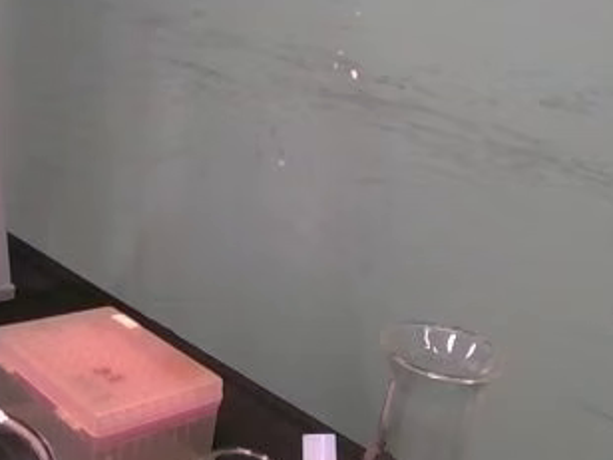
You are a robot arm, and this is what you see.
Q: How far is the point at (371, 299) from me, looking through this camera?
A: about 81.3 cm
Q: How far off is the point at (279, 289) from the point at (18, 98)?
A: about 63.8 cm
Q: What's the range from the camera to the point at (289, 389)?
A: about 91.4 cm
